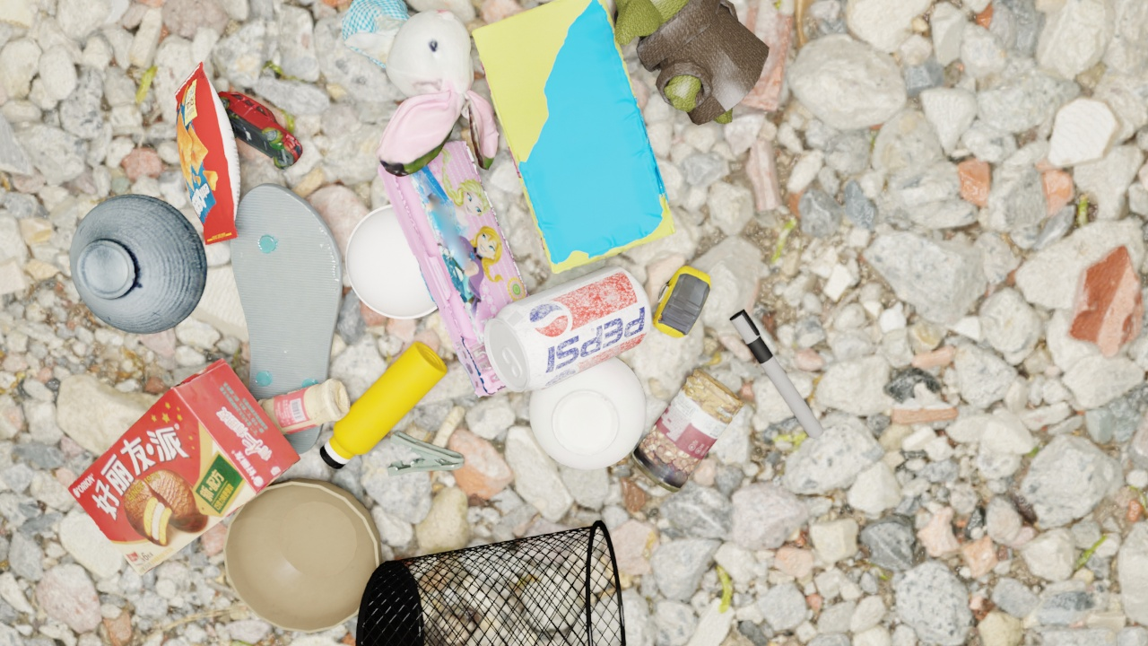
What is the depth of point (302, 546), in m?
0.784
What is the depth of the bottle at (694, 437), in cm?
76.7
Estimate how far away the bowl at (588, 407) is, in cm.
76.8
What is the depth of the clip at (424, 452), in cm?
80.4
